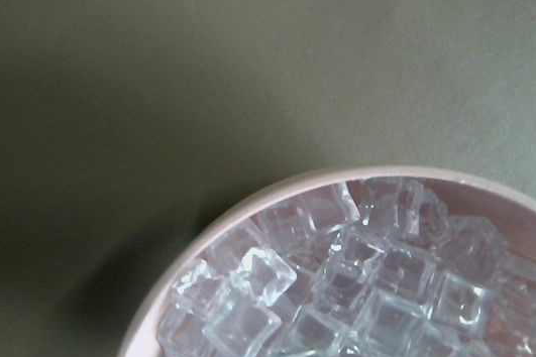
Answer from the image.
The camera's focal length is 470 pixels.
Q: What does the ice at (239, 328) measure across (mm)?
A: 25 mm
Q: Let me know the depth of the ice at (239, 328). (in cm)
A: 19.8 cm
